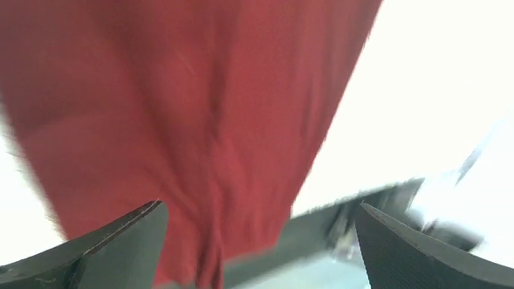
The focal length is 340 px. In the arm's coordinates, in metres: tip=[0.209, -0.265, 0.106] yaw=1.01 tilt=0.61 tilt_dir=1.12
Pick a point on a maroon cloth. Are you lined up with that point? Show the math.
Maroon cloth: at (179, 79)
Spot straight below the gripper: (172, 107)
Gap right in the picture ≈ 0.007 m
Gap up in the picture ≈ 0.016 m
Picture right, in the arm's axes = (cos(yaw), sin(yaw)) = (cos(1.01), sin(1.01)) = (0.532, 0.847)
Picture up, in the arm's axes = (-sin(yaw), cos(yaw)) = (-0.847, 0.532)
Move = gap right × picture right + gap up × picture up = 0.007 × (0.532, 0.847) + 0.016 × (-0.847, 0.532) = (-0.010, 0.014) m
New position = tip + move = (0.209, -0.265) + (-0.010, 0.014) = (0.199, -0.251) m
Length of the move = √((-0.010)² + 0.014²) = 0.017 m
Lined up (within 0.02 m)? 0.017 < 0.02, so yes
